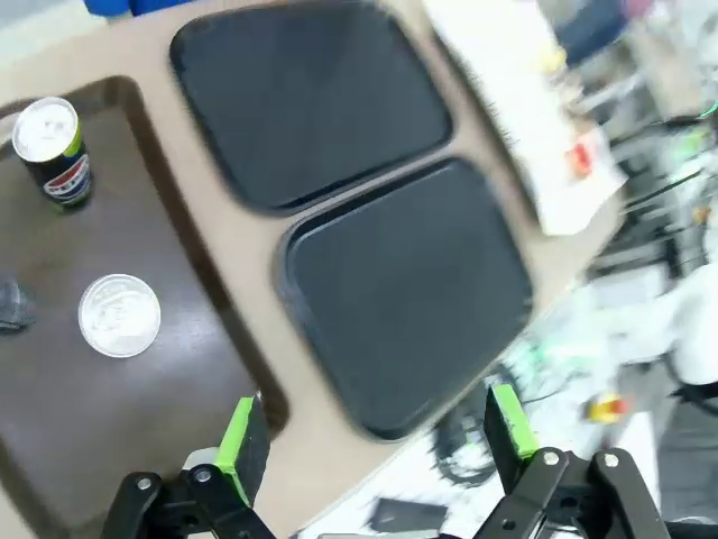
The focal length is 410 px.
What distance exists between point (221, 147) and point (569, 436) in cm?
93.0

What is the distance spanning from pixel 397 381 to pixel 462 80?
467 mm

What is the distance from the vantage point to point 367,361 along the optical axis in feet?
1.409

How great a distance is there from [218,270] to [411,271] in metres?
0.222

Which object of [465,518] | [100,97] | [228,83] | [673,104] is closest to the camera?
[100,97]

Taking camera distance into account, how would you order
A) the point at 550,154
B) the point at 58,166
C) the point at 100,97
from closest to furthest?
the point at 58,166 → the point at 100,97 → the point at 550,154

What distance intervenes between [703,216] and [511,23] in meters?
2.171

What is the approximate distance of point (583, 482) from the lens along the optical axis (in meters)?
0.078

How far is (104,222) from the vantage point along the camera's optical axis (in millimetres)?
323

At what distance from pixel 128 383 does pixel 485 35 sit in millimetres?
698

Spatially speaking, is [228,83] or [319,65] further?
[319,65]

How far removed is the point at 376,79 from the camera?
497 millimetres

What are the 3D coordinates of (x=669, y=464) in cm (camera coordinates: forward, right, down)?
(226.3, 242.3, 147.9)

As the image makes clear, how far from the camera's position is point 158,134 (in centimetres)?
36.0

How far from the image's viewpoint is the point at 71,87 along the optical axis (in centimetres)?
32.0

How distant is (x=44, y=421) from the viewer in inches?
10.44

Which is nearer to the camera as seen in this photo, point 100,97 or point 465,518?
point 100,97

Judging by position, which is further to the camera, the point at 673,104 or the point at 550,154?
the point at 673,104

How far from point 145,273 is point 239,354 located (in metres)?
0.116

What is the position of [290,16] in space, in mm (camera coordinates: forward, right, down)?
(452, -90, -337)

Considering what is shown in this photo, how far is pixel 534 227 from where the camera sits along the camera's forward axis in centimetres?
60.5

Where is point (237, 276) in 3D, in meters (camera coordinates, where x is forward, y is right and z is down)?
(0.379, -0.117, 0.002)

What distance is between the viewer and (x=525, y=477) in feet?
0.257
